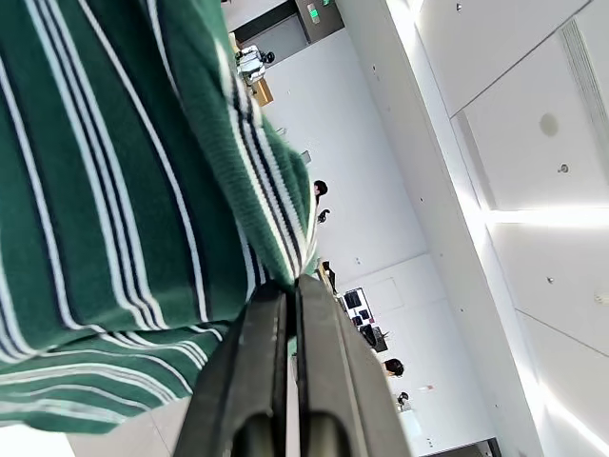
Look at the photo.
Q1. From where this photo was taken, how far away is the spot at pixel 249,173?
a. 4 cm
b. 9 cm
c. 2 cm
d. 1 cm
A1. b. 9 cm

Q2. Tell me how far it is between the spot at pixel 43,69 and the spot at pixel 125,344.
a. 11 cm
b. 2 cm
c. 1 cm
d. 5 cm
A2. a. 11 cm

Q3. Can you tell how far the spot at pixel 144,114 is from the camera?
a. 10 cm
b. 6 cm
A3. a. 10 cm

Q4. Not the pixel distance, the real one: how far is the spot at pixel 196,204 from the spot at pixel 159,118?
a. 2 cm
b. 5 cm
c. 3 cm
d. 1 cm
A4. c. 3 cm

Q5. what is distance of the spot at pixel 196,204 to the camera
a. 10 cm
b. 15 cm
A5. a. 10 cm

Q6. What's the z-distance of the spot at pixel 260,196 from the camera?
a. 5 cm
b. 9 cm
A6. b. 9 cm

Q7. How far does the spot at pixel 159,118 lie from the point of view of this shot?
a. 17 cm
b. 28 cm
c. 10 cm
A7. c. 10 cm

